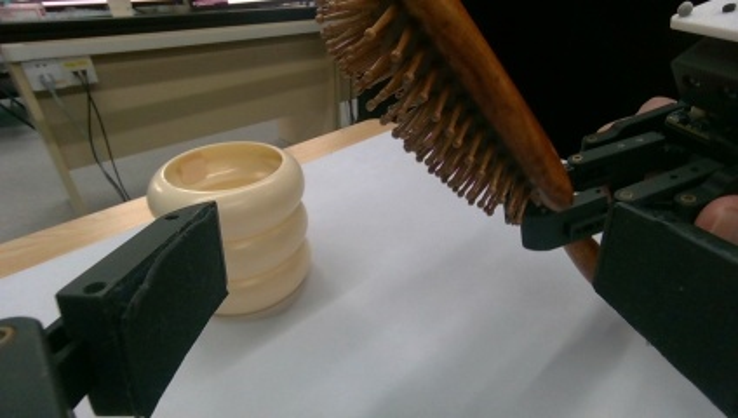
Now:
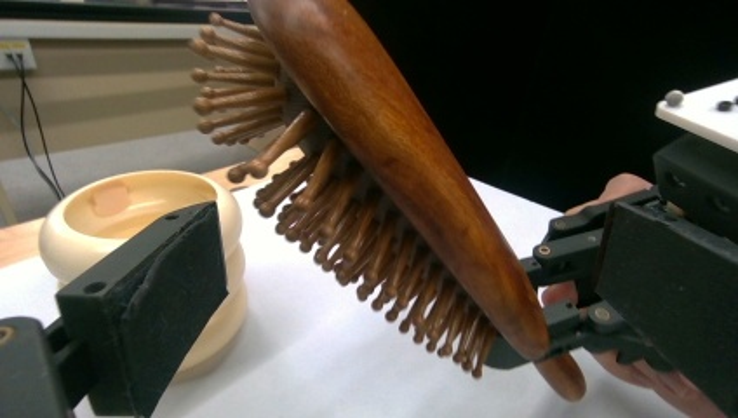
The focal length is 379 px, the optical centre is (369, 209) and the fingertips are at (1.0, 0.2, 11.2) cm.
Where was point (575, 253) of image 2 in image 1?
[605, 157]
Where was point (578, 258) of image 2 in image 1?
[609, 162]
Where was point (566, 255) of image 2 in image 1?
[597, 159]
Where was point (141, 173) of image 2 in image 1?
[217, 145]
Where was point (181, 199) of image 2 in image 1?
[250, 167]
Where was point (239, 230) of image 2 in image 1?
[301, 190]
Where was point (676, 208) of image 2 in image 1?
[698, 110]
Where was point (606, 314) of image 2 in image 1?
[630, 194]
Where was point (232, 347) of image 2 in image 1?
[300, 292]
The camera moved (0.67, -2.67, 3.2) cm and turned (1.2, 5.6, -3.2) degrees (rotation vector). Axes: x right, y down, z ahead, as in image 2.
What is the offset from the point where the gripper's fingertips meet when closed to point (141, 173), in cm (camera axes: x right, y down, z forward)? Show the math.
Match in image 1: (217, 145)
Lens distortion: small
Without the rotation = (217, 145) rotated by (-1.2, -5.6, 3.2) degrees = (177, 141)
Disparity in x = 177 - 141 = 36 px
Pixels from centre = 177 - 369 = -192 px
Depth = (focal length * move right - pixels from centre * move ahead) / disparity = (379 * 0.67 - (-192) * 3.2) / 36 = (253.93 - (-614.4)) / 36 = 868.33 / 36 = 24.1 cm
Right of the camera = (x - centre x) * depth / focal length = (141 - 369) * 24.1 / 379 = -14.5 cm
Down from the camera = (y - centre y) * depth / focal length = (173 - 209) * 24.1 / 379 = -2.3 cm
From the fingertips = (right, down, depth) - fingertips = (-14.5, -2.3, 24.1) - (1.0, 0.2, 11.2) = (-15.5, -2.5, 12.9) cm
Between the fingers? no
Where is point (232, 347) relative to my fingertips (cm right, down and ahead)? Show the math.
Match in image 1: (300, 292)
Lens distortion: small
Without the rotation = (300, 292) rotated by (-1.2, -5.6, 3.2) degrees = (256, 297)
Disparity in y = 297 - 347 = -50 px
Pixels from centre = 297 - 209 = 88 px
Depth = (focal length * move down - pixels from centre * move ahead) / disparity = (379 * (-2.67) - 88 * 3.2) / (-50) = (-1011.93 - 281.6) / (-50) = -1293.53 / (-50) = 25.9 cm
Right of the camera = (x - centre x) * depth / focal length = (232 - 369) * 25.9 / 379 = -9.4 cm
Down from the camera = (y - centre y) * depth / focal length = (347 - 209) * 25.9 / 379 = 9.4 cm
From the fingertips = (right, down, depth) - fingertips = (-9.4, 9.4, 25.9) - (1.0, 0.2, 11.2) = (-10.4, 9.2, 14.7) cm
Between the fingers? no
